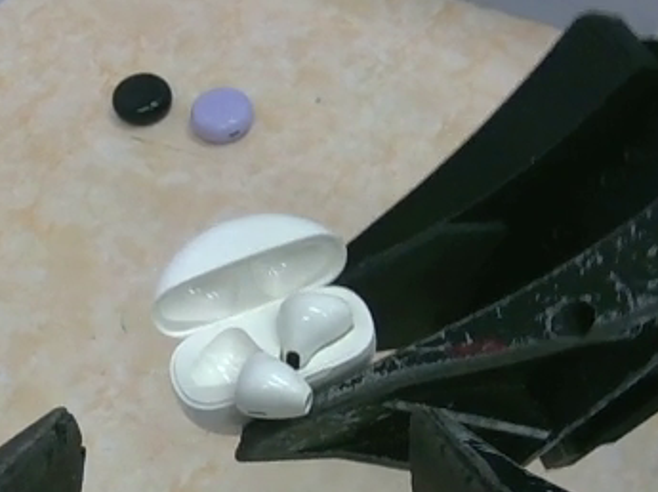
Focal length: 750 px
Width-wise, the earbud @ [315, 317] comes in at 0.7 inches.
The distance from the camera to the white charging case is 6.5 inches.
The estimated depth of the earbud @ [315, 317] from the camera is 6.5 inches.
